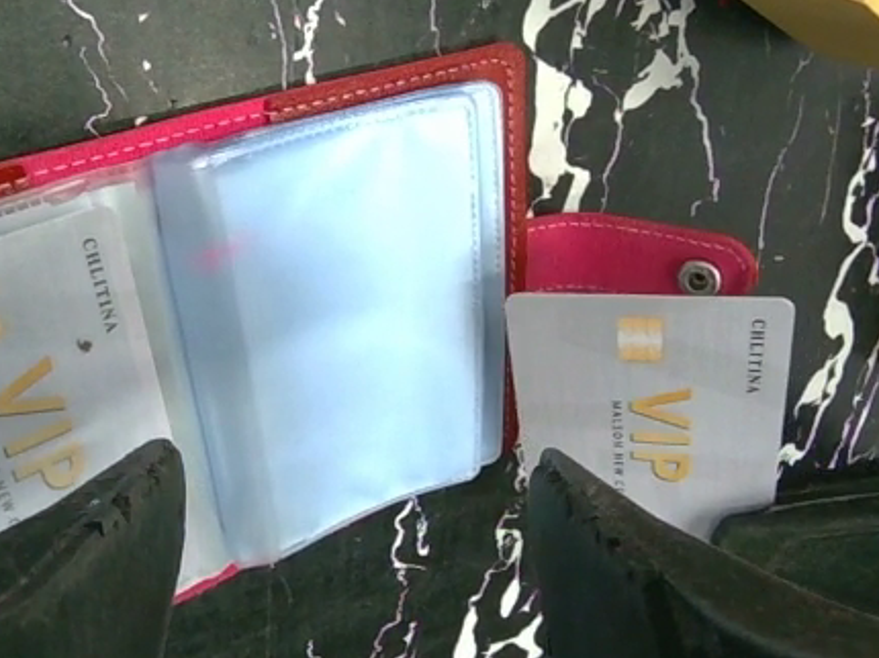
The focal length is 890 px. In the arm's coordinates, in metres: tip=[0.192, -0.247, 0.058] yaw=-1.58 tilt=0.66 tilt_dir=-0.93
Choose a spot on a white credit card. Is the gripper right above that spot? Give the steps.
White credit card: at (651, 372)
Going straight down, the gripper lands at: (265, 373)
Gap right in the picture ≈ 0.068 m
Gap up in the picture ≈ -0.002 m
Picture right, in the arm's axes = (cos(yaw), sin(yaw)) = (cos(-1.58), sin(-1.58)) = (-0.009, -1.000)
Picture up, in the arm's axes = (-sin(yaw), cos(yaw)) = (1.000, -0.009)
Move = gap right × picture right + gap up × picture up = 0.068 × (-0.009, -1.000) + (-0.002) × (1.000, -0.009) = (-0.003, -0.068) m
New position = tip + move = (0.192, -0.247) + (-0.003, -0.068) = (0.189, -0.315) m
Length of the move = √((-0.003)² + (-0.068)²) = 0.068 m
Lined up (within 0.02 m)? 0.068 ≥ 0.02, so no
